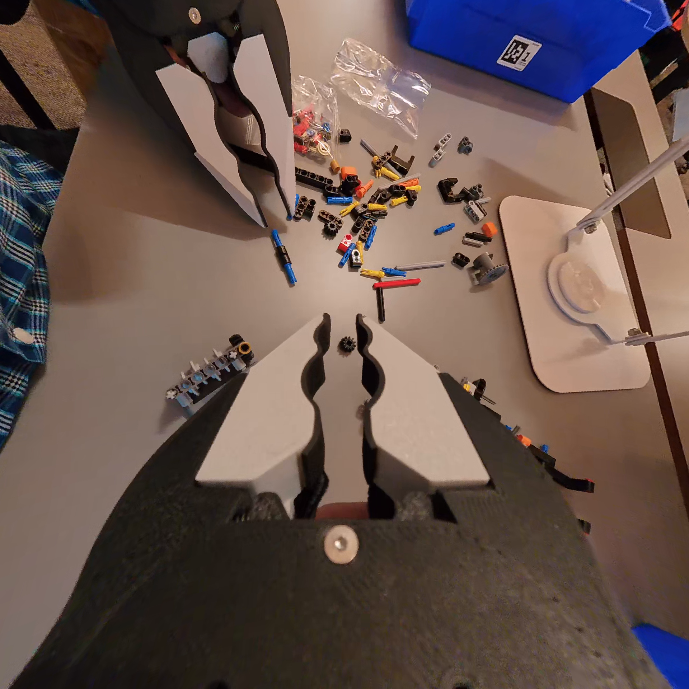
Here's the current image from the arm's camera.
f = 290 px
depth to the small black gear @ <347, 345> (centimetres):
23.5
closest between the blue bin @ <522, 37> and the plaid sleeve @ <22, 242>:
plaid sleeve
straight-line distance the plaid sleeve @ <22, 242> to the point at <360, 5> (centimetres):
44.2
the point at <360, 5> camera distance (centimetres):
34.7
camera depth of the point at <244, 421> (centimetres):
7.7
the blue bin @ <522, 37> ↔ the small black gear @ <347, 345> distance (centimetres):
43.2
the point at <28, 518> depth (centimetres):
16.1
